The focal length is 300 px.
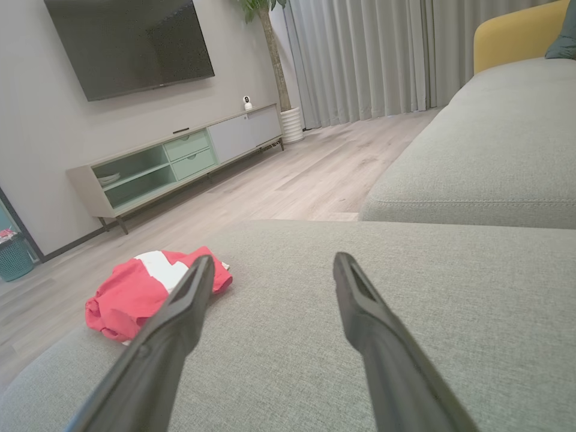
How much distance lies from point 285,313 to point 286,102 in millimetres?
3584

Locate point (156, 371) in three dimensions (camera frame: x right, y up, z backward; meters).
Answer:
(-0.029, -0.035, -0.062)

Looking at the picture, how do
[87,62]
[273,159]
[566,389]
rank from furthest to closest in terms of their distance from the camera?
[273,159], [87,62], [566,389]

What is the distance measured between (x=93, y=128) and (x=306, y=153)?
1.756 m

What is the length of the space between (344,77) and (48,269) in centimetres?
357.0

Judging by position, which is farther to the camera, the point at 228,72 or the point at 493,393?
the point at 228,72

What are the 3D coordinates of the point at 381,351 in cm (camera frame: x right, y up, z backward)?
(2.3, -3.3, -7.0)

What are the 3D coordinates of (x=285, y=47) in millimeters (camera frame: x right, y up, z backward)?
(-39, 2100, -3846)

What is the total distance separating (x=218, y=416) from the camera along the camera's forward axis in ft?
0.667

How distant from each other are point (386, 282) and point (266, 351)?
0.133 meters

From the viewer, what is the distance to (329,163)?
2.294m

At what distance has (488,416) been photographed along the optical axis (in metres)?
0.160

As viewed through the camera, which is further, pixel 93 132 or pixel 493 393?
pixel 93 132

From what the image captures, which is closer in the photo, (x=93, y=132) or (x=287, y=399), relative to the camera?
(x=287, y=399)

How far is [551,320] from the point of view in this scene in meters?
0.206

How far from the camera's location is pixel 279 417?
19.1cm

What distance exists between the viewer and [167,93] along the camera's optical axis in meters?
2.579

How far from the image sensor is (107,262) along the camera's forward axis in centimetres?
158.0

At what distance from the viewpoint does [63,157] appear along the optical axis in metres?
1.964

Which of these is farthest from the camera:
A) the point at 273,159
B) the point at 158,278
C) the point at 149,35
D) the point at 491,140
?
the point at 273,159

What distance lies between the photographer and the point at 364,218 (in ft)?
2.073

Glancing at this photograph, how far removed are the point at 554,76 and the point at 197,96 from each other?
2.556 metres

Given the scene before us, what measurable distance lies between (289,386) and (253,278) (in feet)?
0.546
